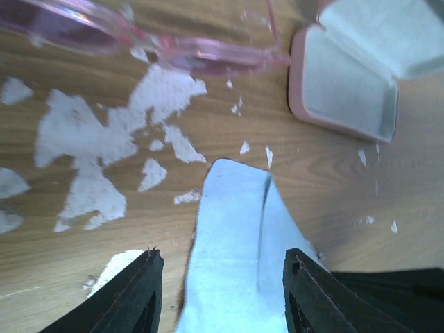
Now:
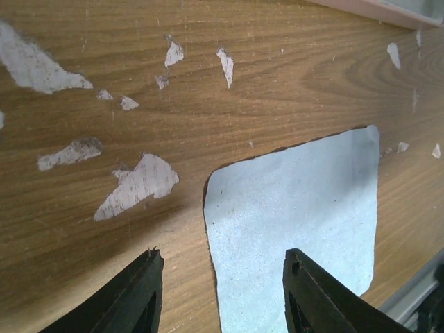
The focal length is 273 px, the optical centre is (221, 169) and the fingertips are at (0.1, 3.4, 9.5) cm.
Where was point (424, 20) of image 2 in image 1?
[379, 139]
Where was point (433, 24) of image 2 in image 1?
[385, 142]
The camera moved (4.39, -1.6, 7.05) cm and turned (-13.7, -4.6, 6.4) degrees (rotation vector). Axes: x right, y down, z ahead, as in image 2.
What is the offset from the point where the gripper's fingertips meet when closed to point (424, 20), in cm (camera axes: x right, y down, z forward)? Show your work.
In image 1: (379, 139)
Lens distortion: small
With the camera's turn undone = (379, 139) rotated by (13.7, 4.6, -6.4) degrees = (413, 45)
Disparity in y = 45 - 20 = 25 px
Pixels from centre = 45 - 169 = -124 px
Depth = (focal length * move down - pixels from centre * move ahead) / disparity = (273 * (-1.6) - (-124) * 7.05) / 25 = (-436.8 - (-874.2)) / 25 = 437.4 / 25 = 17.5 cm
Right of the camera: about 13.2 cm
Down from the camera: about -9.7 cm
From the fingertips = (right, down, depth) - fingertips = (13.2, -9.7, 17.5) - (0.1, 3.4, 9.5) = (13.1, -13.1, 8.0) cm
Would the fingertips close on that exact spot? no
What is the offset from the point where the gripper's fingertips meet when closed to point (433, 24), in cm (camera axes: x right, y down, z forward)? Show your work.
In image 1: (385, 142)
Lens distortion: small
With the camera's turn undone = (385, 142) rotated by (13.7, 4.6, -6.4) degrees = (420, 47)
Disparity in y = 47 - 24 = 23 px
Pixels from centre = 47 - 169 = -122 px
Depth = (focal length * move down - pixels from centre * move ahead) / disparity = (273 * (-1.6) - (-122) * 7.05) / 23 = (-436.8 - (-860.1)) / 23 = 423.3 / 23 = 18.4 cm
Right of the camera: about 14.5 cm
Down from the camera: about -9.9 cm
From the fingertips = (right, down, depth) - fingertips = (14.5, -9.9, 18.4) - (0.1, 3.4, 9.5) = (14.4, -13.3, 8.9) cm
Would the fingertips close on that exact spot? no
